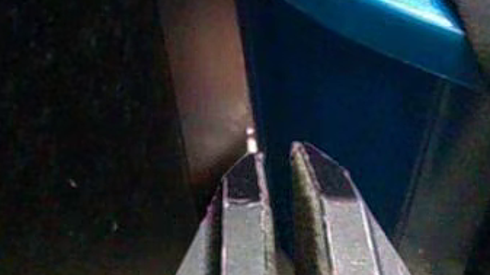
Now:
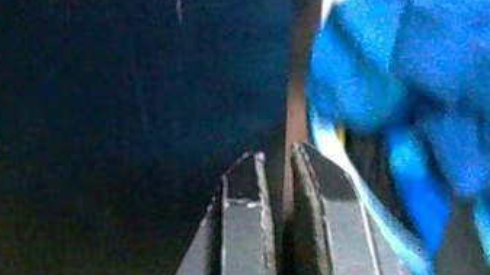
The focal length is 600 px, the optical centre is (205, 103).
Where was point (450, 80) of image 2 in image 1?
out of view
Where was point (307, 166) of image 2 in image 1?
on the gripper
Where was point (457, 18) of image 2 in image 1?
out of view
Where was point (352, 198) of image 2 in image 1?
on the gripper
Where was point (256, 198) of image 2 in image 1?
on the gripper
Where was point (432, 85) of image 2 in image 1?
out of view
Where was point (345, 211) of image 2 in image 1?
on the gripper
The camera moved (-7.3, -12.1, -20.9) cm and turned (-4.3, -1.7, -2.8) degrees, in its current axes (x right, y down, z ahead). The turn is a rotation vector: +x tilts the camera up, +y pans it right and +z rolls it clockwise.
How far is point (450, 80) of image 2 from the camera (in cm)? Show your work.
Match in image 1: out of view, so can't triangulate
Depth ≈ 33.9 cm
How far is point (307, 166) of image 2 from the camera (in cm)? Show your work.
Match in image 1: it moves with the camera, so can't triangulate
Depth ≈ 9.6 cm
